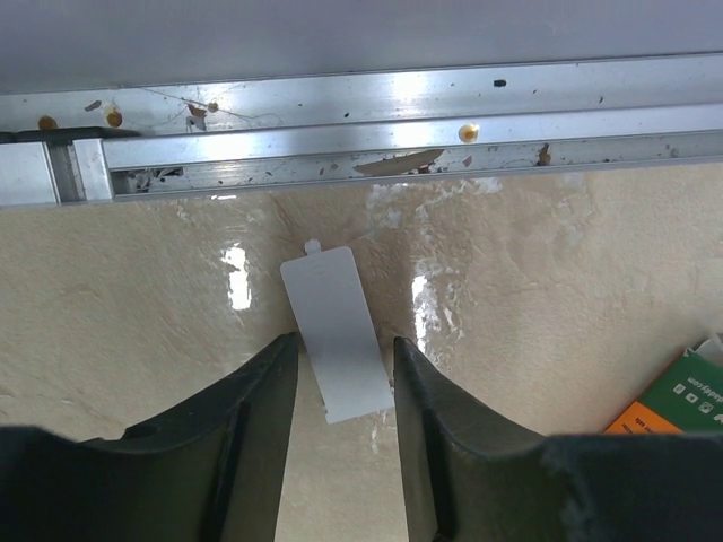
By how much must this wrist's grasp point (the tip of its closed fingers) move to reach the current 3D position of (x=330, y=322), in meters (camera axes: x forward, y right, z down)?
(0.002, -0.005, -0.008)

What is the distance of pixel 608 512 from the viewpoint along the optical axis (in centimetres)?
3.0

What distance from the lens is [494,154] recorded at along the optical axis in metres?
0.16

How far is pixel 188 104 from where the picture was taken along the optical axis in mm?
164

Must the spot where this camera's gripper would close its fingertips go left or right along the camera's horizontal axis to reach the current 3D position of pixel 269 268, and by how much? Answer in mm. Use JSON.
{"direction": "left", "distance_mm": 25}

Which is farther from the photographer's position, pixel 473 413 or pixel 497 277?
pixel 497 277

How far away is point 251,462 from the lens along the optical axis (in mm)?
81

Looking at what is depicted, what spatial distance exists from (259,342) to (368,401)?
4.5 cm

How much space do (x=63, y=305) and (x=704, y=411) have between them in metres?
0.21

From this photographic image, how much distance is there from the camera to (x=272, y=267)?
0.477 ft

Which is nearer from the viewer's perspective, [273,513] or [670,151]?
[273,513]

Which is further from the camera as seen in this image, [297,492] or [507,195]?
[297,492]

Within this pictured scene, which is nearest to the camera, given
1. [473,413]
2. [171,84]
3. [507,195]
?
[473,413]

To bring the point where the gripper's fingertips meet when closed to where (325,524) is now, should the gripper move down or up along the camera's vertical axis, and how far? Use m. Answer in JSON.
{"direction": "down", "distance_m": 0.075}

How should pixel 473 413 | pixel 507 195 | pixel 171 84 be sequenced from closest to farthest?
pixel 473 413 < pixel 507 195 < pixel 171 84

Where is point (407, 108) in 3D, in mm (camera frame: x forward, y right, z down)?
(166, 15, -63)

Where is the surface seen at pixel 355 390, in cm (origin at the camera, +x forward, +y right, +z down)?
(15.8, -0.5, 4.1)

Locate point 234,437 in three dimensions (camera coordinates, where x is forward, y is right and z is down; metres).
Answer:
(0.073, -0.022, 0.027)

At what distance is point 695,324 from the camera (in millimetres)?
160

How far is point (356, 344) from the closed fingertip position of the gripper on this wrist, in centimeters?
0.6

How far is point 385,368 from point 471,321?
0.04 m

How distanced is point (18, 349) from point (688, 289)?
234 mm

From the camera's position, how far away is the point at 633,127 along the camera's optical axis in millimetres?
156

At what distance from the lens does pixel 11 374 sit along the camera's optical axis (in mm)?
149

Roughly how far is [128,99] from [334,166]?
82 millimetres

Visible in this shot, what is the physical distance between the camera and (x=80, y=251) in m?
0.14

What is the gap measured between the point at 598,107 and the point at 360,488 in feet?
0.56
